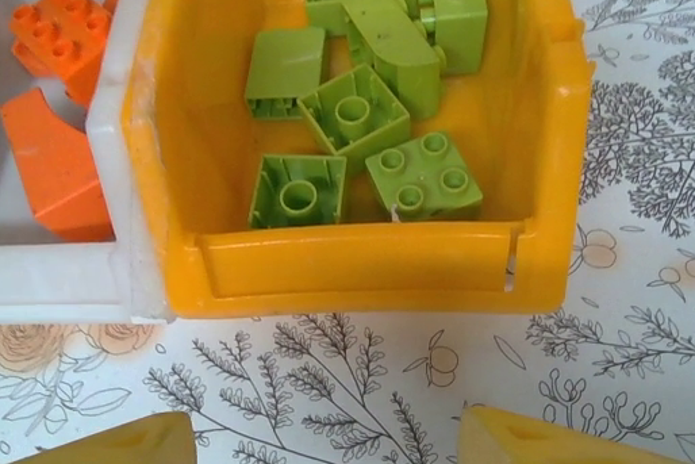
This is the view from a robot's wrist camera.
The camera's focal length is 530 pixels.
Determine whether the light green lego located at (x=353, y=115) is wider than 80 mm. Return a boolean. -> False
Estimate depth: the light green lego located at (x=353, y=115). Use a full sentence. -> From the lens, the light green lego located at (x=353, y=115) is about 203 mm away.
